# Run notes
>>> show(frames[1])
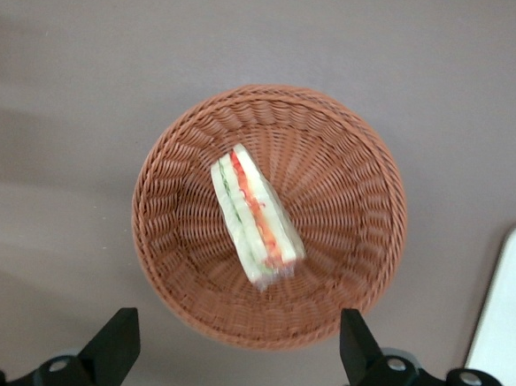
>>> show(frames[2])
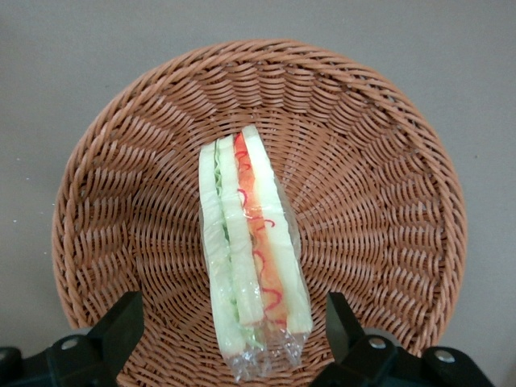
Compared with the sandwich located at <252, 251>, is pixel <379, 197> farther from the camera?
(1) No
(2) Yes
2

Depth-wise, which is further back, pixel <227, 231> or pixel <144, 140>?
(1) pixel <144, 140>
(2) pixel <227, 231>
1

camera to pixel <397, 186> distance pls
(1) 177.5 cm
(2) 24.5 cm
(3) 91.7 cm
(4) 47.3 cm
2

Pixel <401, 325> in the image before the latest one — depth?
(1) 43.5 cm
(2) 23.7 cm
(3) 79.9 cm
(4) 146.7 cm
1

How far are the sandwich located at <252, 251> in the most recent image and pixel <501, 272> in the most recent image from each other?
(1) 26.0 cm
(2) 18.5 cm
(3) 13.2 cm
1

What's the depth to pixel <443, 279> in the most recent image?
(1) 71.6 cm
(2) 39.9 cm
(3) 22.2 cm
3

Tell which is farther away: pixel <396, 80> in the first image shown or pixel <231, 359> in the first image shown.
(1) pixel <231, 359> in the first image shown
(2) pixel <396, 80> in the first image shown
1

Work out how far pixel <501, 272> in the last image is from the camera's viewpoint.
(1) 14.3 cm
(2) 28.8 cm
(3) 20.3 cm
2

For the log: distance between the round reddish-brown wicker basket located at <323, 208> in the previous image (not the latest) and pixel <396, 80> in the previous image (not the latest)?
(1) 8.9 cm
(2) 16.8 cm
2

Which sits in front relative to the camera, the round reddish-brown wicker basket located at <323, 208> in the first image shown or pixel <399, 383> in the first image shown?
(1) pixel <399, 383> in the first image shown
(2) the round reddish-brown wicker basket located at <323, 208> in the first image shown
1

